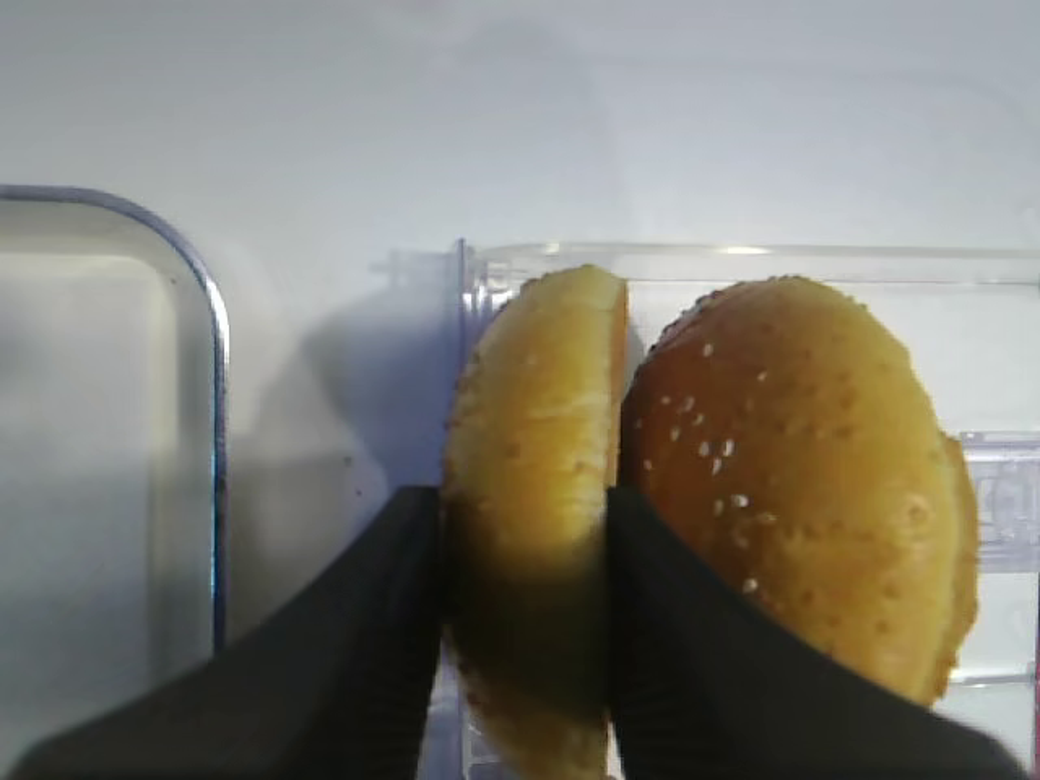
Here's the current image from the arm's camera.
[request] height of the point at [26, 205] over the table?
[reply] Measured up from the table, the point at [26, 205] is at 21 millimetres.
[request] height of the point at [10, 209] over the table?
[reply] Relative to the table, the height of the point at [10, 209] is 19 millimetres.
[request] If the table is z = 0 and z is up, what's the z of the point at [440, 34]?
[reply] Measured up from the table, the point at [440, 34] is at 0 millimetres.
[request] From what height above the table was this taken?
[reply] The lens's height over the table is 201 millimetres.
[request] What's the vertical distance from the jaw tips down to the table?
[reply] The fingertips are 81 millimetres off the table.
